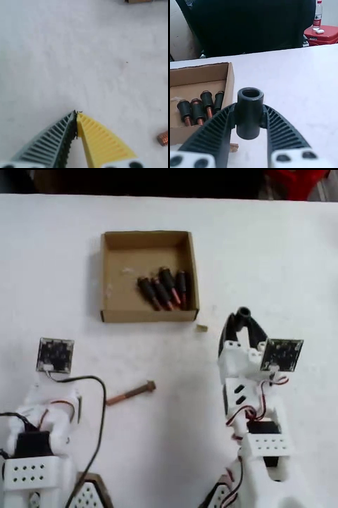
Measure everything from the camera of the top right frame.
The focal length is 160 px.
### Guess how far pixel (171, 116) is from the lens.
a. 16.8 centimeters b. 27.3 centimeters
b.

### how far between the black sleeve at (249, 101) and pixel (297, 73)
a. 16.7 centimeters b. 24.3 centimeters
b.

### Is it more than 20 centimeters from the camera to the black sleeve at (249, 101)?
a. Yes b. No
b.

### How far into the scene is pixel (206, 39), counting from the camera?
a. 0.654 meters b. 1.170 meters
a.

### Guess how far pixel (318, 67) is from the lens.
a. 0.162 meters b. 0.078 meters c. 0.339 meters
c.

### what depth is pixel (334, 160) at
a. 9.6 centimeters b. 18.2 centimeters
b.

